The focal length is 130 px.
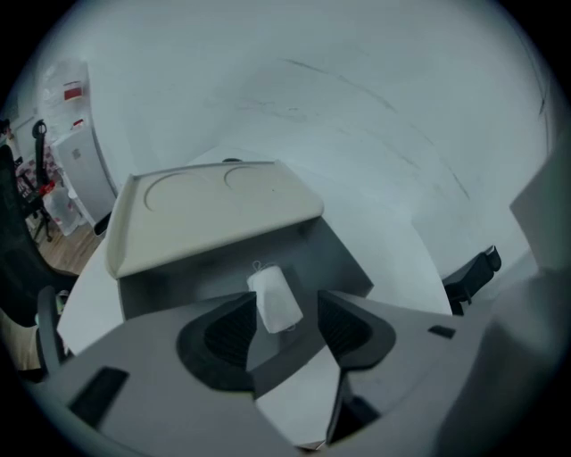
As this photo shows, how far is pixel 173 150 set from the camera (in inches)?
15.22

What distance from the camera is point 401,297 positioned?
0.202 m

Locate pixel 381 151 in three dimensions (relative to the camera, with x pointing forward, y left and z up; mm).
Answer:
(342, -302, 243)

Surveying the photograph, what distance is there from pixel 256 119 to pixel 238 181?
306mm

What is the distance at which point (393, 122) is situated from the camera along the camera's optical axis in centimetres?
27.1

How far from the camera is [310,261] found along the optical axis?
0.634ft

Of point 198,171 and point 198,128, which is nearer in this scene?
point 198,171

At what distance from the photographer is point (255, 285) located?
12.1 centimetres

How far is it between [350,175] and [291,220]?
1.262 ft

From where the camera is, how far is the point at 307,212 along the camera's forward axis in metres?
0.166

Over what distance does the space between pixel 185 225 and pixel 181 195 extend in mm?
40

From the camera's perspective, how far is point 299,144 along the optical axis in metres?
0.368

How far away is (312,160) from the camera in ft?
1.314

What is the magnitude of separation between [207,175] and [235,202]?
2.36 inches

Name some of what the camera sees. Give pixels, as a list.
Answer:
- grey box [170, 287]

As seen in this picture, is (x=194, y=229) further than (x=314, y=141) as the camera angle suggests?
No

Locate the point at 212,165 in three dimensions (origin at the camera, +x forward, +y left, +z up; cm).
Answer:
(16.4, 10.2, 8.6)

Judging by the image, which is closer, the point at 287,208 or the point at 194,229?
the point at 194,229
